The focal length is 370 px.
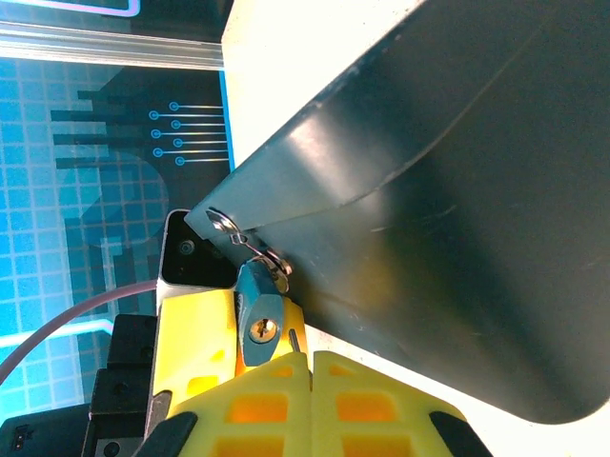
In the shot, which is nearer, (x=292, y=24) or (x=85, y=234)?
(x=292, y=24)

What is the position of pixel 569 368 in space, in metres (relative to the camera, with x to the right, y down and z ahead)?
(0.049, 0.026, 0.069)

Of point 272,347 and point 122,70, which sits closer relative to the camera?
point 272,347

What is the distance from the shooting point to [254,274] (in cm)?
12.7

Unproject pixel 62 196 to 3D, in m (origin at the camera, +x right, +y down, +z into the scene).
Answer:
(-0.429, -0.063, 0.649)

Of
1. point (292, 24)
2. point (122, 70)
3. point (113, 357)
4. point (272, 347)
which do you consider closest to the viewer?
point (272, 347)

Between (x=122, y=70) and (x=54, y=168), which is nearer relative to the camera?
(x=54, y=168)

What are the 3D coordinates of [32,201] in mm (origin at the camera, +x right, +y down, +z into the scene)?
(-468, -53, 632)

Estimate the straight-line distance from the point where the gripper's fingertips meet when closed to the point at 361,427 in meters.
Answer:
0.035

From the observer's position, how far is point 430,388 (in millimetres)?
250

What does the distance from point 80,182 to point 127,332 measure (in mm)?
596

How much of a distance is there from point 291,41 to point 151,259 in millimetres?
478

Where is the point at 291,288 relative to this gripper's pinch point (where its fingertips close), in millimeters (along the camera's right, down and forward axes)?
(-7, -14, 43)

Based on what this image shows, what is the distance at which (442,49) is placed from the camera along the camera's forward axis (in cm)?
4.8

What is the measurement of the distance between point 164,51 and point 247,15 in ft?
0.853

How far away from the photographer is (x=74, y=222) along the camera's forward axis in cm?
65.4

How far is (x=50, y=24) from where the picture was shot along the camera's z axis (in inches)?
24.45

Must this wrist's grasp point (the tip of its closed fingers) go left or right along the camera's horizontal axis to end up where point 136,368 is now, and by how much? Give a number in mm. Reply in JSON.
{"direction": "left", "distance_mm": 80}

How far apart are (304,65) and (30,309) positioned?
0.601 m

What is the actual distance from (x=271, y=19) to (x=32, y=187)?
497 mm

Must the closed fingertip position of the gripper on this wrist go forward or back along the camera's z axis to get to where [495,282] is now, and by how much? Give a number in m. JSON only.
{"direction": "back", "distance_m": 0.029}

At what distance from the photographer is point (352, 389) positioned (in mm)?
71

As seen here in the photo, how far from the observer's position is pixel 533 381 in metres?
0.071

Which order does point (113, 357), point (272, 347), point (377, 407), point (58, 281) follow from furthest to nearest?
1. point (58, 281)
2. point (113, 357)
3. point (272, 347)
4. point (377, 407)

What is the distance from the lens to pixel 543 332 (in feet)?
0.219

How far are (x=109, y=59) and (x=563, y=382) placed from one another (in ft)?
2.684

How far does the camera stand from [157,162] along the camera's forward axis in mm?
714
